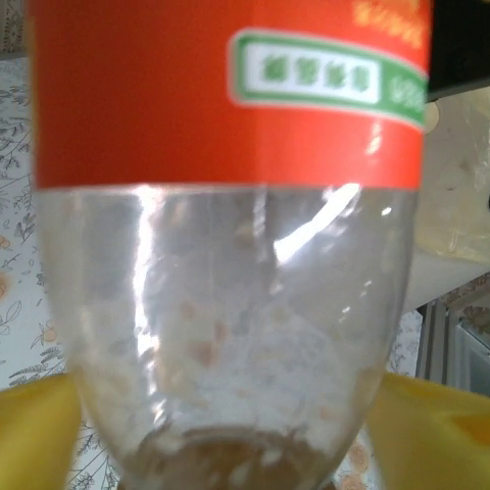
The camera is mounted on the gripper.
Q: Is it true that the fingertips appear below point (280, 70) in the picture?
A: Yes.
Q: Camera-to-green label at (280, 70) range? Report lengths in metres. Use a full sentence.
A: Relative to the camera, the green label sits at a depth of 0.060 m.
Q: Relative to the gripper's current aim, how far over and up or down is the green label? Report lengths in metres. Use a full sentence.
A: The sideways and vertical offset from the gripper's axis to the green label is 0.008 m right and 0.069 m up.
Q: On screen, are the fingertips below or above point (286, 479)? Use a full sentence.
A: The fingertips appear above point (286, 479) in the image.
